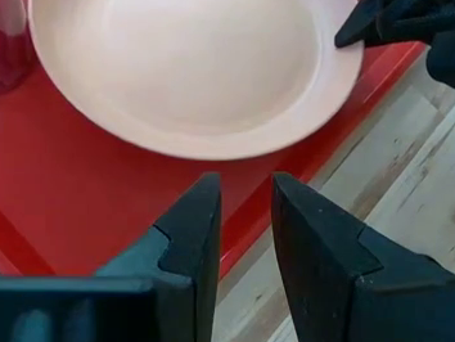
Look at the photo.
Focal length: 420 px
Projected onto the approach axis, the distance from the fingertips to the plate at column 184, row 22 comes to 264 mm.
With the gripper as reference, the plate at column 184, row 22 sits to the left.
